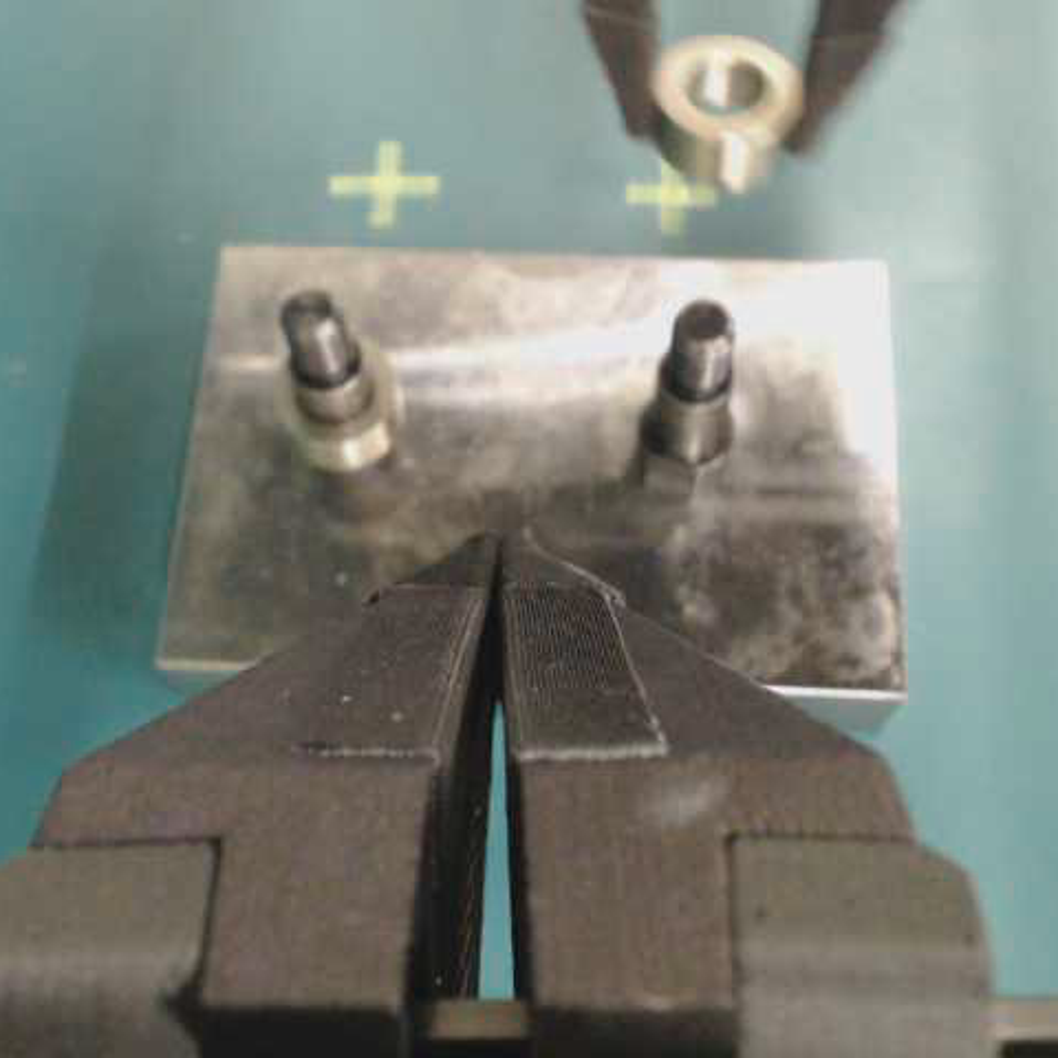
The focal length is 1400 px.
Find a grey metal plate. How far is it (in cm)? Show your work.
Pixel: (536, 472)
Endpoints: (187, 447), (896, 490)
Span in the image = sqrt((896 - 187)^2 + (490 - 447)^2) = 710 px
True span ≈ 14.7 cm
Depth = focal length * true span / span in the image = 1400 * 14.7 / 710 = 29.0 cm
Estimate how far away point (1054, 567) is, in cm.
30.3
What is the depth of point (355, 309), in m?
0.31
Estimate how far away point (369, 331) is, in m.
0.30
